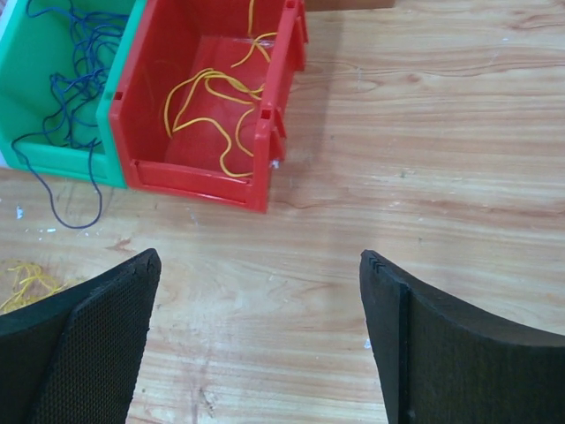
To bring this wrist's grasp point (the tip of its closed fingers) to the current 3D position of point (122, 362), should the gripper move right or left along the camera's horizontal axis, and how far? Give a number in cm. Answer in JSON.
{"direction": "left", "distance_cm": 3.8}

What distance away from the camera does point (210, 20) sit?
0.345 metres

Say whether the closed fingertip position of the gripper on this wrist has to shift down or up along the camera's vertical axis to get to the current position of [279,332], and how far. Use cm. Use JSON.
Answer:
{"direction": "down", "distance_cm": 7.5}

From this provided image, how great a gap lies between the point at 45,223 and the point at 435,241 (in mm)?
346

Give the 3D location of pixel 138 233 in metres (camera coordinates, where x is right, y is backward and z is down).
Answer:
(-0.128, -0.334, 0.019)

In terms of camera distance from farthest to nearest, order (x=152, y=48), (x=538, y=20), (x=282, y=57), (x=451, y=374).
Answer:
1. (x=538, y=20)
2. (x=152, y=48)
3. (x=282, y=57)
4. (x=451, y=374)

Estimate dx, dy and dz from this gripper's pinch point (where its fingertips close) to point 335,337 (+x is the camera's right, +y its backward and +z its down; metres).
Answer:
(0.048, -0.140, 0.077)

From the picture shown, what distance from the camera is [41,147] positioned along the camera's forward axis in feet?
1.031

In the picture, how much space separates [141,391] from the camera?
0.987 feet

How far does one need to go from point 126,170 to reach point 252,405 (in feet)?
0.677

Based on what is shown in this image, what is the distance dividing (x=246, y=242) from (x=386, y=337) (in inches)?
8.40

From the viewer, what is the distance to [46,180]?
14.25 inches

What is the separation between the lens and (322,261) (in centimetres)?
30.3

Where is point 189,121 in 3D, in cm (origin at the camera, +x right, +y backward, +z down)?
(-8.6, -34.7, -8.3)

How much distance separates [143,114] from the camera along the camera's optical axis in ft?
0.979

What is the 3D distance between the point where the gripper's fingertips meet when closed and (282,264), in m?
0.161

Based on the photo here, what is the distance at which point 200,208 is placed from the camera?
330 mm

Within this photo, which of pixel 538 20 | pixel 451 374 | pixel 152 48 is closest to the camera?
pixel 451 374

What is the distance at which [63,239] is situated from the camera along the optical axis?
34.4cm

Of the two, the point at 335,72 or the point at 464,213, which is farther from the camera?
the point at 335,72

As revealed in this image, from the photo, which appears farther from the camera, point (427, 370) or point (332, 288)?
point (332, 288)

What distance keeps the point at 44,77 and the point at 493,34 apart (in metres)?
0.403

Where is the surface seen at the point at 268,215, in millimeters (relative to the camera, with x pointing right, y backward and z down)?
(-12, -319, 3)

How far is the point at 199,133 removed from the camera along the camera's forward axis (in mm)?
345

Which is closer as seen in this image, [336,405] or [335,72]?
[336,405]

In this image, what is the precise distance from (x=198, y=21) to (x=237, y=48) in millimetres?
43

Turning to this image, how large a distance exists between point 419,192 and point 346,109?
3.72 inches
